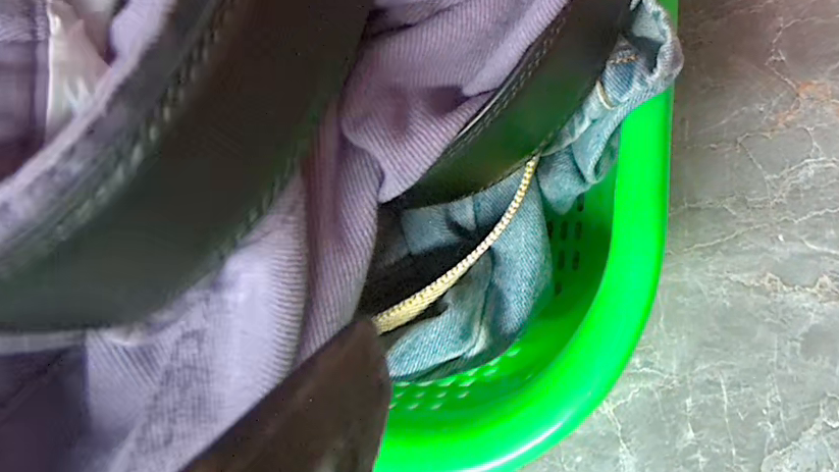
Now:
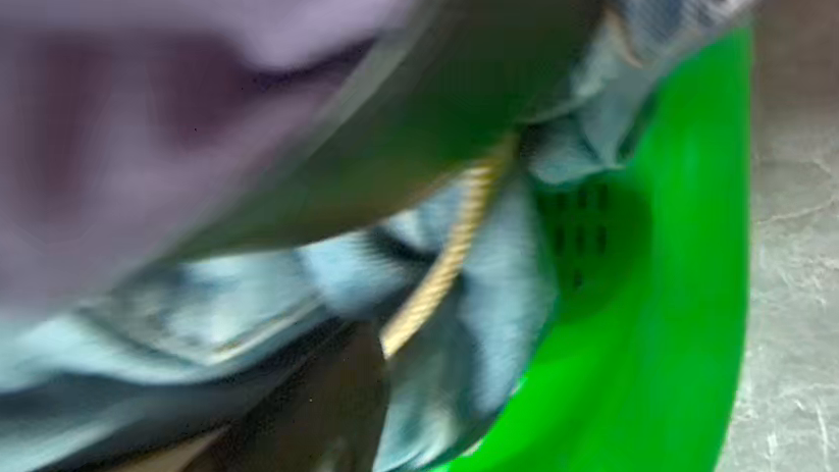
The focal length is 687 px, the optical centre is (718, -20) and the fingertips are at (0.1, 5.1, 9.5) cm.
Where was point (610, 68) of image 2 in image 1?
[595, 112]
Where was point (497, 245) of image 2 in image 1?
[520, 230]
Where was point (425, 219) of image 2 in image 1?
[477, 210]
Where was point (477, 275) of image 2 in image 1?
[505, 251]
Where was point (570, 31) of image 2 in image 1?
[583, 86]
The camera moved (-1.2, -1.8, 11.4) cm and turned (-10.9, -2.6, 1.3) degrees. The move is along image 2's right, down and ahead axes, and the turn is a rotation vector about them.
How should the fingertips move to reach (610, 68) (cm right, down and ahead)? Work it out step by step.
In image 1: (595, 112)
Lens distortion: small, but non-square pixels can throw off triangulation
Depth by eye ≈ 12.7 cm
Right of the camera = (x − centre x) × depth ÷ focal length = (610 − 718) × 12.7 ÷ 687 = -2.0 cm
Down from the camera = (y − centre y) × depth ÷ focal length = (68 − (-20)) × 12.7 ÷ 687 = 1.6 cm
From the fingertips = (right, down, depth) − fingertips = (-2.0, 1.6, 12.7) − (0.1, 5.1, 9.5) = (-2.1, -3.5, 3.2) cm
Would closing now pinch that exact spot? no
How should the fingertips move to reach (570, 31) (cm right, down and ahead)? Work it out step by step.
In image 1: (583, 86)
Lens distortion: small, but non-square pixels can throw off triangulation
Depth by eye ≈ 11.7 cm
Right of the camera = (x − centre x) × depth ÷ focal length = (570 − 718) × 11.7 ÷ 687 = -2.5 cm
Down from the camera = (y − centre y) × depth ÷ focal length = (31 − (-20)) × 11.7 ÷ 687 = 0.9 cm
From the fingertips = (right, down, depth) − fingertips = (-2.5, 0.9, 11.7) − (0.1, 5.1, 9.5) = (-2.6, -4.2, 2.2) cm
Would closing now pinch that exact spot? no
